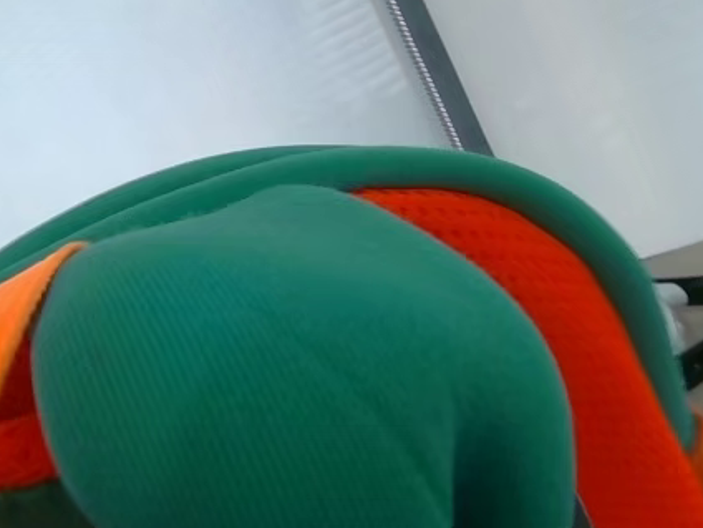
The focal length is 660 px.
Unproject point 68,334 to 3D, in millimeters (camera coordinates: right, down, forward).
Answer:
(-25, 6, 57)

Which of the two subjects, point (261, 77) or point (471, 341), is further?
point (261, 77)

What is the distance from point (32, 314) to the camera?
0.059 metres

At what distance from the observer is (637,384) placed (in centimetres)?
10.0

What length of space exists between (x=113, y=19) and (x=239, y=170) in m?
0.748

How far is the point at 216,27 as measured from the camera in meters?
0.792

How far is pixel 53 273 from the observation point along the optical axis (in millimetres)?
62

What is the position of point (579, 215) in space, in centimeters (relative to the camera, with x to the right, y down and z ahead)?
(3.4, -0.7, 10.0)

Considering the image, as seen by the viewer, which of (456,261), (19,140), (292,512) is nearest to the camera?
(292,512)

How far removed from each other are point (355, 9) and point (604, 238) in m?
0.815

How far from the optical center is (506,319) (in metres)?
0.065

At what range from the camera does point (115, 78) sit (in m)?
0.750

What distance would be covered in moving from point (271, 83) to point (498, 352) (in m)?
0.802

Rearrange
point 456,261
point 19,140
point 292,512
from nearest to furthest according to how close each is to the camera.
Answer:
point 292,512
point 456,261
point 19,140

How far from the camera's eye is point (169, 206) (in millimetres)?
92

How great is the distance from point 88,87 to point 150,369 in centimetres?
77.2

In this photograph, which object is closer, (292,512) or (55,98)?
(292,512)

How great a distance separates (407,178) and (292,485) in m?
0.051

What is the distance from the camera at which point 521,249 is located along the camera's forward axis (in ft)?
0.314

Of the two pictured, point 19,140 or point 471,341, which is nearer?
point 471,341

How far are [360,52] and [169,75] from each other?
0.247m

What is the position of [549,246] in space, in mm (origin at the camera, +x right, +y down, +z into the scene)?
(29, -2, 98)

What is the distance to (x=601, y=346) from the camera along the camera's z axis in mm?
98
